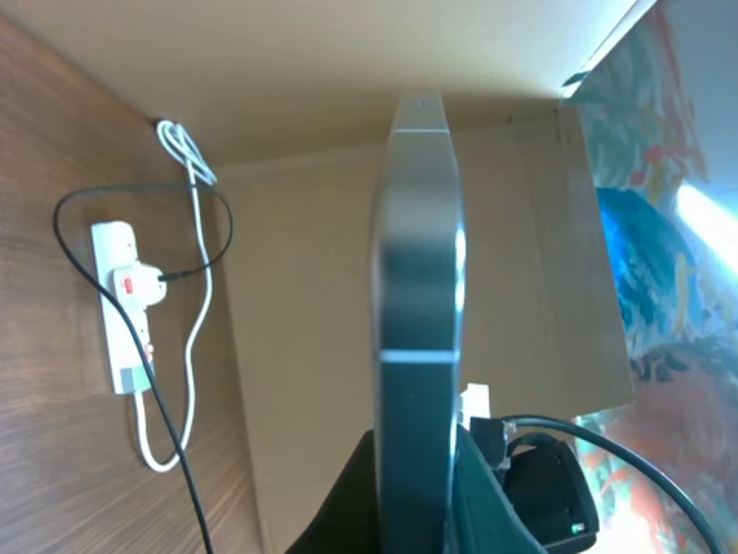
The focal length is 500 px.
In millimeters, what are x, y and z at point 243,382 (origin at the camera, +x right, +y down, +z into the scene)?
(-245, 208, 1012)

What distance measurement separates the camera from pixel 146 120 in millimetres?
794

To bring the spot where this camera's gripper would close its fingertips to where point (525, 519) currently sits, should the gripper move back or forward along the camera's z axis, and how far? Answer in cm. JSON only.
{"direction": "forward", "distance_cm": 18.4}

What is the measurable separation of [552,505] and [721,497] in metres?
2.639

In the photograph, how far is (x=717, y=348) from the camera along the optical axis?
2262 mm

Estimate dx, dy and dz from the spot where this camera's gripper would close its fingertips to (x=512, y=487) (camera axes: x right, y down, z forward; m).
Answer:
(0.076, 0.090, 0.191)

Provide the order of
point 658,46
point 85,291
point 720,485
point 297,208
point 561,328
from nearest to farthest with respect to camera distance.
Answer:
point 85,291
point 561,328
point 297,208
point 720,485
point 658,46

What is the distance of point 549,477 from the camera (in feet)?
0.931

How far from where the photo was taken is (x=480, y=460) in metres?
0.076

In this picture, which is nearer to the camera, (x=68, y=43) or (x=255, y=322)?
(x=68, y=43)

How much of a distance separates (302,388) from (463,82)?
25.34 inches

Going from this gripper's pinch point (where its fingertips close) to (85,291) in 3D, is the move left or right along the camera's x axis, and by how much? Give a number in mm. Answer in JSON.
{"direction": "left", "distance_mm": 319}

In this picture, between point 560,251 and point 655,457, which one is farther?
point 655,457

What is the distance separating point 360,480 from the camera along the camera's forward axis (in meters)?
0.072

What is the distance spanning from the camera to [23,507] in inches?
17.64

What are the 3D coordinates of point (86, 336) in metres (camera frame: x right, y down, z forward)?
(-0.304, 0.064, 0.568)

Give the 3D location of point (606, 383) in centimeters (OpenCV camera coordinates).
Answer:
(47.4, 21.4, 95.2)

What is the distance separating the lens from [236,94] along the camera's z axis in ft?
2.498

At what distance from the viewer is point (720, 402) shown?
7.341ft

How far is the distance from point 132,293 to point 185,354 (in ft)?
0.745

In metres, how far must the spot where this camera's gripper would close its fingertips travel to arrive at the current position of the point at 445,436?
0.035

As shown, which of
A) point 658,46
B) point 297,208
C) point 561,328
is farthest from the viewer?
point 658,46

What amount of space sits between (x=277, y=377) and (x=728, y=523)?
2.409m

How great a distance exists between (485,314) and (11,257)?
0.745 metres

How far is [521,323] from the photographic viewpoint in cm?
96.5

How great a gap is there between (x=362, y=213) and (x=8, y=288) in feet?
2.084
